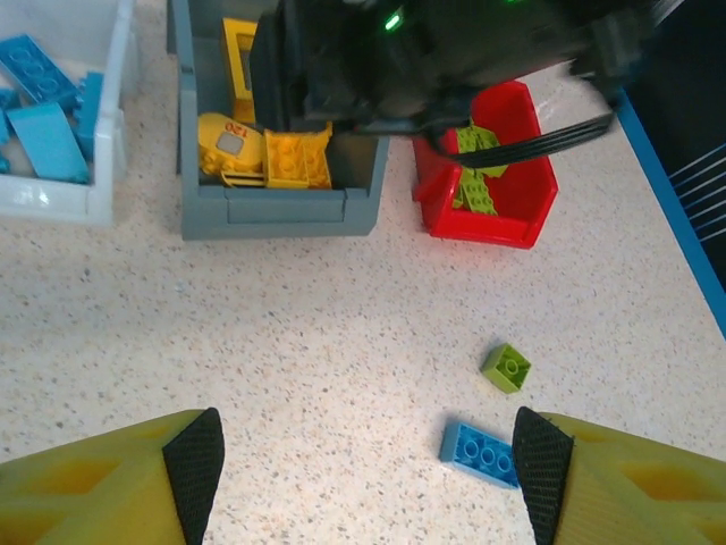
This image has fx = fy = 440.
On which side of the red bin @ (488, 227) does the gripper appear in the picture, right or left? Left
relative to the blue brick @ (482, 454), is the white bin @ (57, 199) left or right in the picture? Left
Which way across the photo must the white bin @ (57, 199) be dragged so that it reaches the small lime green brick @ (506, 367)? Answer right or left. Right
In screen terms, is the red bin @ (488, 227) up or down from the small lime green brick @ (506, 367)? Up
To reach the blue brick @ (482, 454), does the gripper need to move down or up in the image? Down
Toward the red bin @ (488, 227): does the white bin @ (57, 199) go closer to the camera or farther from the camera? Farther
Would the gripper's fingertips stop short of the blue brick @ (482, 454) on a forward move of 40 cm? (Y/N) N
